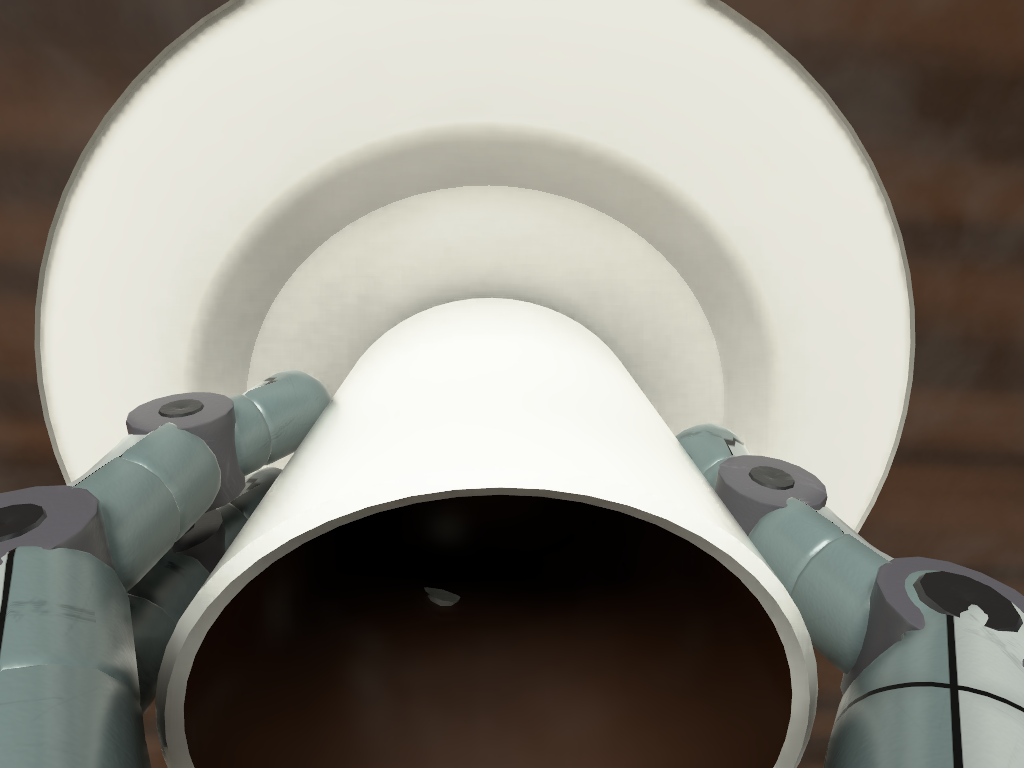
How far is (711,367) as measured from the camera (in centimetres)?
16.0

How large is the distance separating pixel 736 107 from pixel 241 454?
0.410ft

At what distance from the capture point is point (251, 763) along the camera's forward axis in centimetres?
9.2

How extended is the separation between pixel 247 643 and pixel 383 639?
45 millimetres

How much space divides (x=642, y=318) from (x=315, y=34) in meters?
0.100

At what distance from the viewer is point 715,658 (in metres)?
0.104

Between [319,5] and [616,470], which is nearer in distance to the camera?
[616,470]

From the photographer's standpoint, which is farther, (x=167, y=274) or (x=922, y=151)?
(x=922, y=151)

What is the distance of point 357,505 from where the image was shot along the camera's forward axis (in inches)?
2.48

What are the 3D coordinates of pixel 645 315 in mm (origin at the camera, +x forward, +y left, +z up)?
(154, -36, 18)

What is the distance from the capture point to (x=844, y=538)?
87 mm

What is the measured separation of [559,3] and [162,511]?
119 millimetres

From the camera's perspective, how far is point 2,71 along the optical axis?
0.658ft

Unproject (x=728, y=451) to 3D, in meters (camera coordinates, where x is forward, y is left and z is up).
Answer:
(0.114, -0.043, -0.013)

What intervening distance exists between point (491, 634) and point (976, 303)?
0.820 ft

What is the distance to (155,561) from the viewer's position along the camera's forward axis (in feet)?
0.266

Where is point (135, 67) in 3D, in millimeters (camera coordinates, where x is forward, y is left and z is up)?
(202, 132, 111)

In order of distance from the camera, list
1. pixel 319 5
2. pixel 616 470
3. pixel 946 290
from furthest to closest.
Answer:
pixel 946 290 → pixel 319 5 → pixel 616 470

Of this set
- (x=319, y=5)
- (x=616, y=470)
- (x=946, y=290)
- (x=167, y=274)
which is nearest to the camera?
(x=616, y=470)

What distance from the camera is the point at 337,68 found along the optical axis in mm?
122

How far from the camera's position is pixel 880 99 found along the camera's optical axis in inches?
8.56

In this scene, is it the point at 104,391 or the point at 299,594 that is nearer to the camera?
the point at 299,594

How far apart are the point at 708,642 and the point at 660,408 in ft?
0.234
